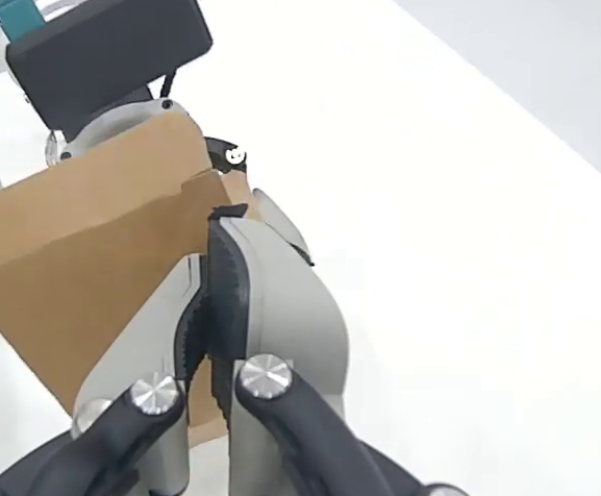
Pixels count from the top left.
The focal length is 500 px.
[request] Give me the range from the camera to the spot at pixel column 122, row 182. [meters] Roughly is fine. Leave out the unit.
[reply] 0.14
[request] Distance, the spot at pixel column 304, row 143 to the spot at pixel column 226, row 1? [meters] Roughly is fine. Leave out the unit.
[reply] 0.25
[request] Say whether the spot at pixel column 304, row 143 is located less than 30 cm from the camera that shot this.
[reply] no
